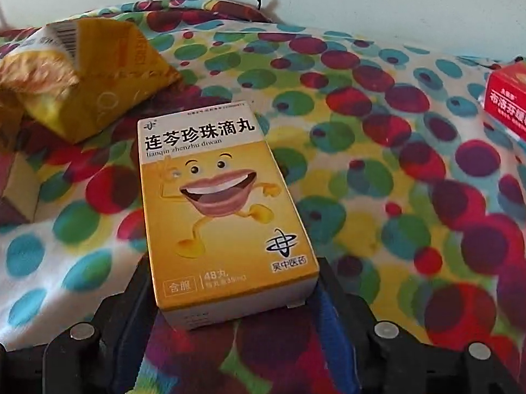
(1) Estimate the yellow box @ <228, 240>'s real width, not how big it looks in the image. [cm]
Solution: 5.0 centimetres
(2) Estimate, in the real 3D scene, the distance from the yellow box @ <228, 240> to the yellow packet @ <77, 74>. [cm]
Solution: 9.2 centimetres
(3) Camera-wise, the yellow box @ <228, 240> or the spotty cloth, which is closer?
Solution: the yellow box
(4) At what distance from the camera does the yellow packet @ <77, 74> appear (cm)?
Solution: 12.5 centimetres
